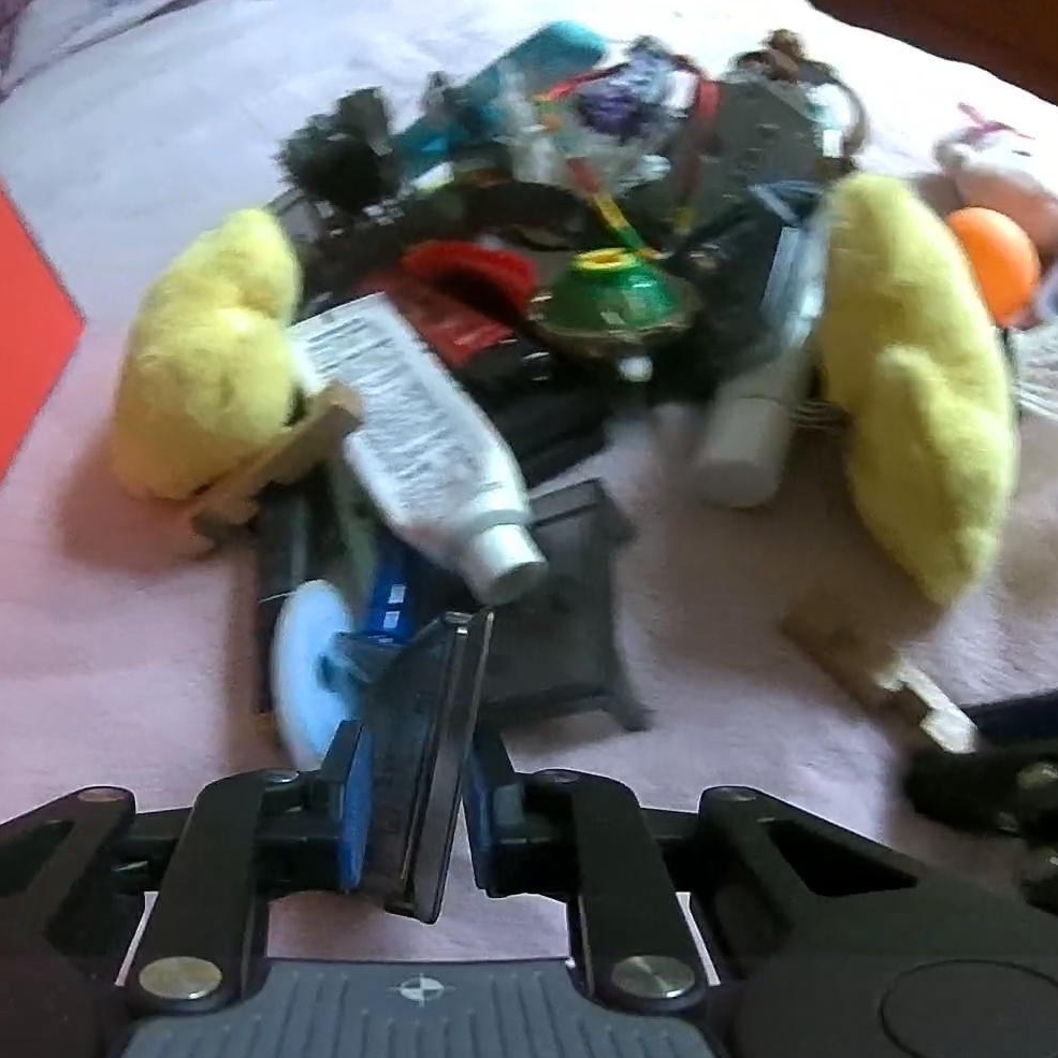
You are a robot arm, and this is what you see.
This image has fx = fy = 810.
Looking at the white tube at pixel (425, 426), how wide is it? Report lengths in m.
0.039
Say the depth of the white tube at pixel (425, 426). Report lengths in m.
0.219
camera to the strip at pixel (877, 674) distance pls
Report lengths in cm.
16.3
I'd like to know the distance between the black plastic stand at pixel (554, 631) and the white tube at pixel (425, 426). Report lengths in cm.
6.9
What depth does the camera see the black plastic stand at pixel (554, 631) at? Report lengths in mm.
184
